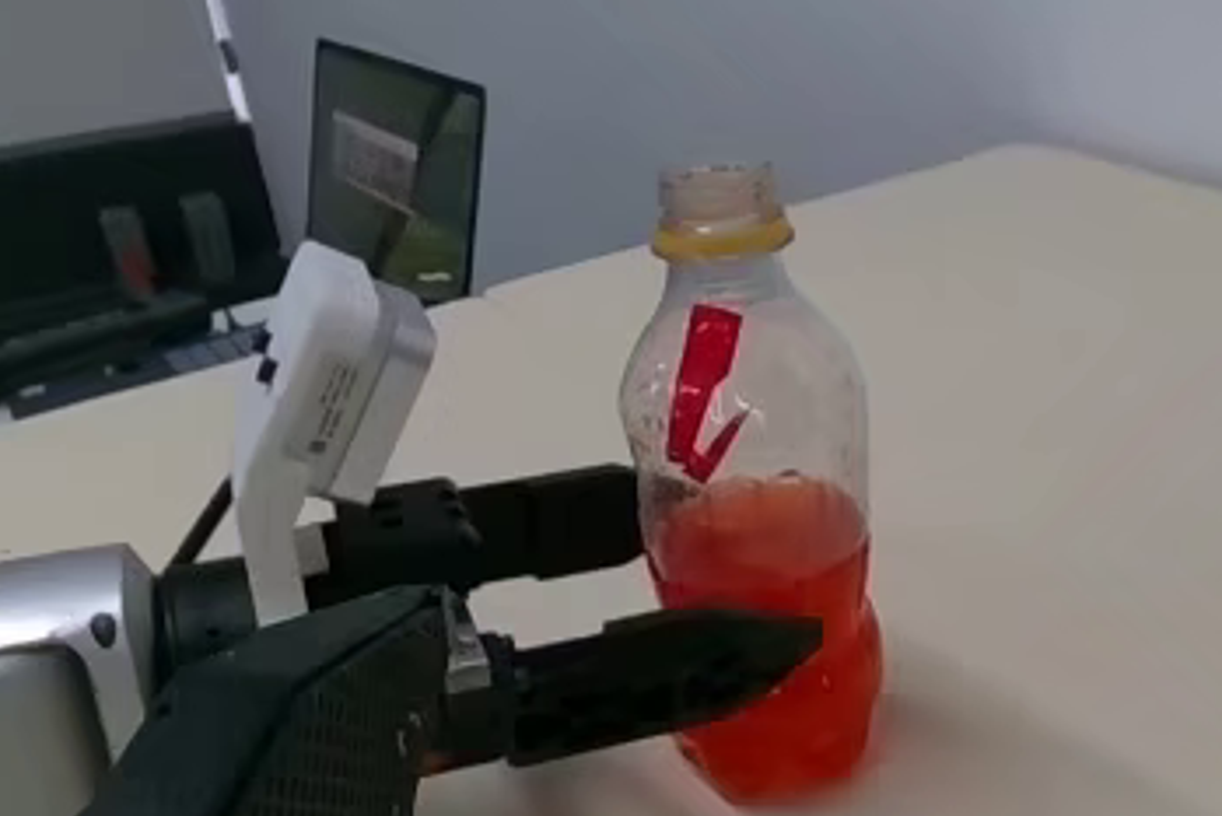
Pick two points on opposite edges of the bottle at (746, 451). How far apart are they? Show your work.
Real span ≈ 15.5 cm
Endpoints: (730, 168), (767, 804)
Apparent span = √((767 − 730)² + (804 − 168)²) = 637 px
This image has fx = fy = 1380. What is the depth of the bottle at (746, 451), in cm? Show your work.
Depth = focal length × real span / apparent span = 1380 × 15.5 / 637 = 33.6 cm
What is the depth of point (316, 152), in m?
0.926
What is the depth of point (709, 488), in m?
0.306
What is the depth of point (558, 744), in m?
0.303
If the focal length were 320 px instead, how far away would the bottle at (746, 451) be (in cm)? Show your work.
Depth = focal length × real span / apparent span = 320 × 15.5 / 637 = 7.8 cm
